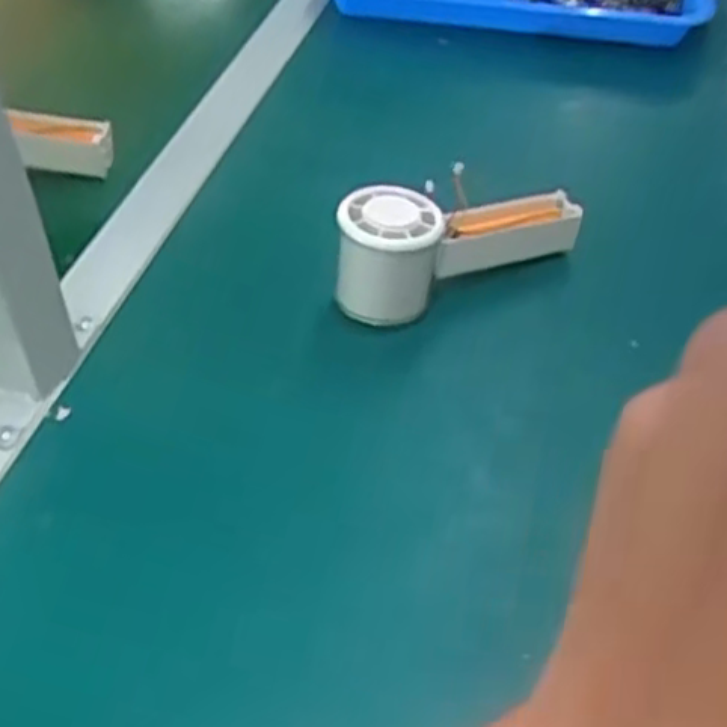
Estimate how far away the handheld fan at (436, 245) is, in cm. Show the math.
Edges: (336, 223), (580, 229)
Actual span ≈ 14.2 cm
Apparent span = sqrt((580 - 336)^2 + (229 - 223)^2) = 244 px
Focal length ≈ 960 px
Distance from the camera = focal length * actual span / apparent span = 960 * 14.2 / 244 = 55.9 cm
